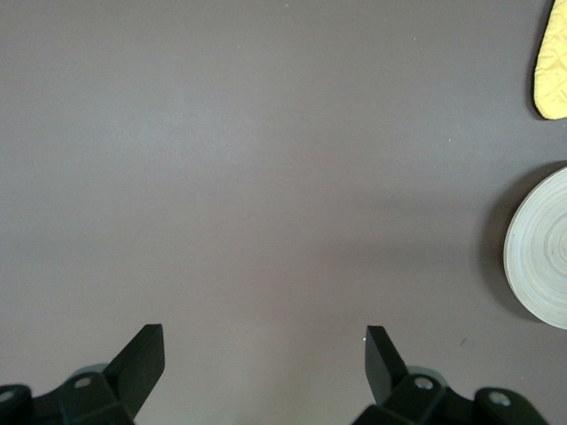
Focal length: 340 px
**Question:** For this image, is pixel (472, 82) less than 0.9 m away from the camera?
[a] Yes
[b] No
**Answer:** [a] Yes

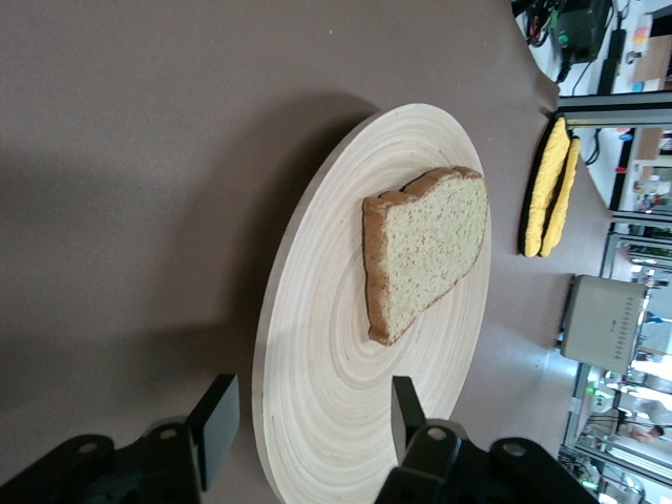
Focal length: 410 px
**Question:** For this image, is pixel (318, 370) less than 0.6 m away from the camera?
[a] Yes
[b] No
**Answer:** [a] Yes

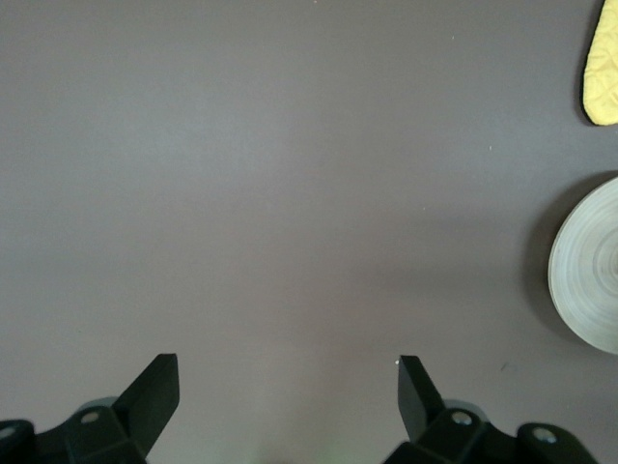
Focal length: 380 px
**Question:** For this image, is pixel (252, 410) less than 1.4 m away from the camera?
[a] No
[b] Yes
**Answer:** [b] Yes

